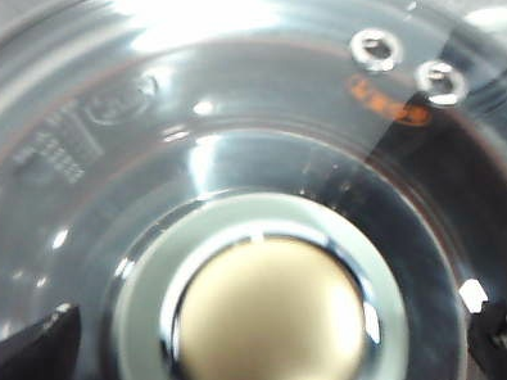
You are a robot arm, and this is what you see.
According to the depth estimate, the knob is 12.4cm from the camera.
